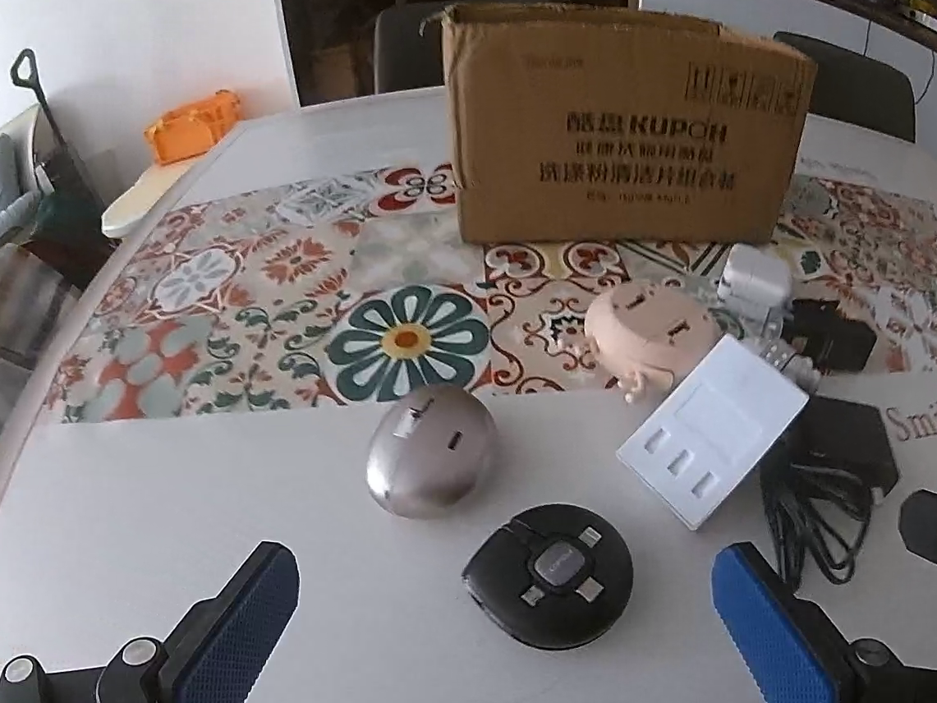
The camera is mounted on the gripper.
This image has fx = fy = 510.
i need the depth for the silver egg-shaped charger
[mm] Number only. 195
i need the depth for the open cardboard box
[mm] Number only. 264
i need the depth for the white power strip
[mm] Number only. 193
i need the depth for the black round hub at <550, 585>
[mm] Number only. 160
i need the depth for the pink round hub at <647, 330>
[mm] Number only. 224
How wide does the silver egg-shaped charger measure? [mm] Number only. 59
